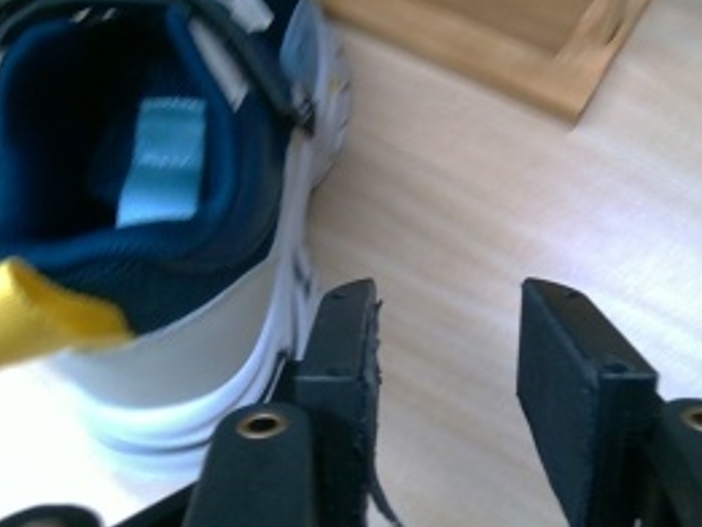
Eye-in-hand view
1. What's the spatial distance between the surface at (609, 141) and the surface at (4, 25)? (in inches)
about 8.1 in
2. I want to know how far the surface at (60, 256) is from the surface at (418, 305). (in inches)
about 5.0 in
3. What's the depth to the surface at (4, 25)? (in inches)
about 6.4 in
